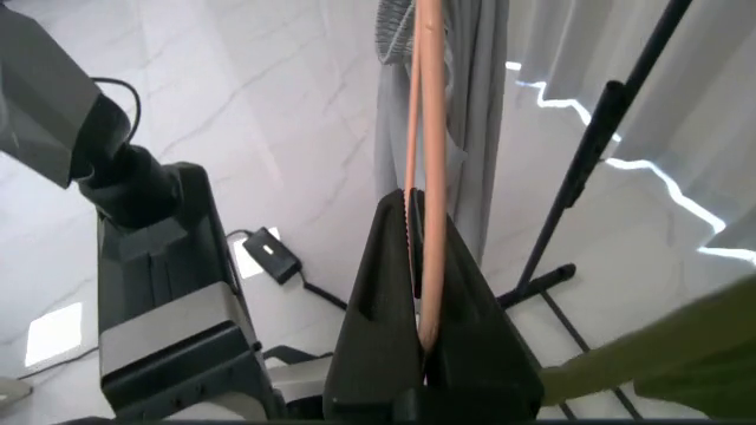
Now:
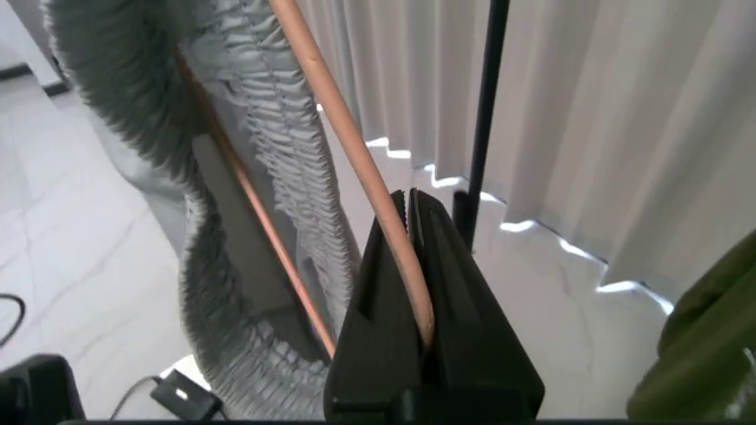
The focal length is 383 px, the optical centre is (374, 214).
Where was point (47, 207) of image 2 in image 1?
[162, 65]
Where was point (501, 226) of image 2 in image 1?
[608, 160]
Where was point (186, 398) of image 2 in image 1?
[271, 253]
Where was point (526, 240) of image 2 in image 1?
[633, 180]
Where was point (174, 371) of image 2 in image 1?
[263, 228]
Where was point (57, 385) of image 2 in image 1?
[200, 188]
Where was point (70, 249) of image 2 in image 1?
[180, 107]
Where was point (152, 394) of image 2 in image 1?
[244, 244]
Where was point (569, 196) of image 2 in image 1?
[706, 139]
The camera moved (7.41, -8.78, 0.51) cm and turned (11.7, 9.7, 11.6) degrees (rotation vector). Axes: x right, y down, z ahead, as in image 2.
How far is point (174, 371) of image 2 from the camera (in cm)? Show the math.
Match in image 1: (263, 228)
Lens distortion: small
Without the rotation = (263, 228) rotated by (-11.7, -9.7, -11.6) degrees = (197, 343)
Disparity in y = 343 - 371 = -28 px
Pixels from centre = 343 - 214 = 129 px
Depth = (focal length · move down - pixels from centre · move ahead) / disparity = (383 · (-8.78) - 129 · 0.51) / (-28) = (-3362.74 - 65.79) / (-28) = -3428.53 / (-28) = 122.4 cm
